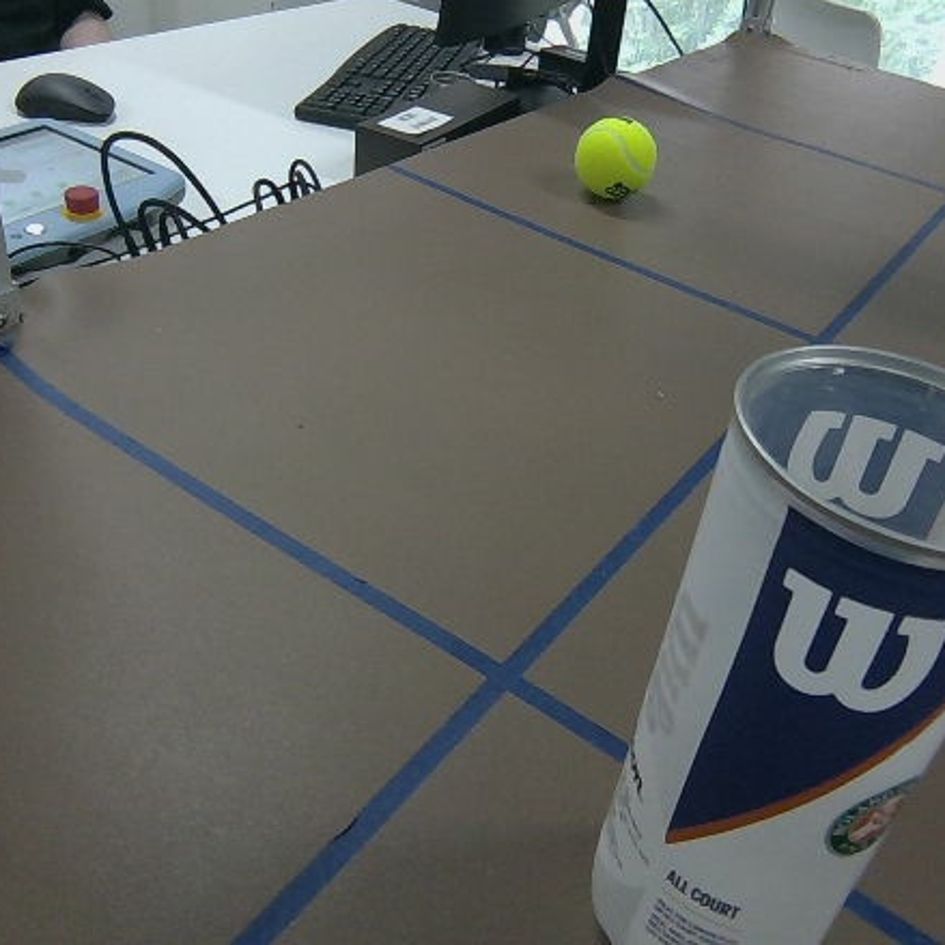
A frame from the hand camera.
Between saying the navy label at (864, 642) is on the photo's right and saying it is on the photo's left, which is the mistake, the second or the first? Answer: the second
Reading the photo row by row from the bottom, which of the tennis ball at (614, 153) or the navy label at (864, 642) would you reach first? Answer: the navy label
